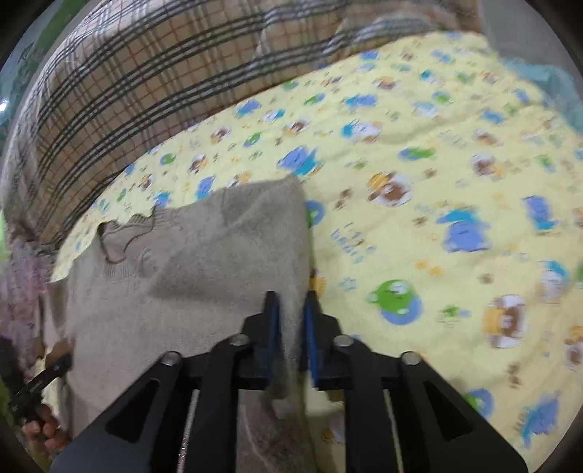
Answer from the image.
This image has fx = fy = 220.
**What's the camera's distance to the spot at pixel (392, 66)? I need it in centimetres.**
20.4 centimetres, roughly.

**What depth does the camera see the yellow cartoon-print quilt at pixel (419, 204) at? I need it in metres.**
Approximately 0.127 metres.

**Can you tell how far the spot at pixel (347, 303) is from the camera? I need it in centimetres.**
About 11.8 centimetres.

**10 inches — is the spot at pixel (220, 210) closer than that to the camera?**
yes

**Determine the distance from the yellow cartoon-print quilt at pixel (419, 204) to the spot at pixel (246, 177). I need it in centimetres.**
15.1 centimetres or so.

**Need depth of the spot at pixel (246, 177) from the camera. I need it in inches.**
About 8.0 inches.

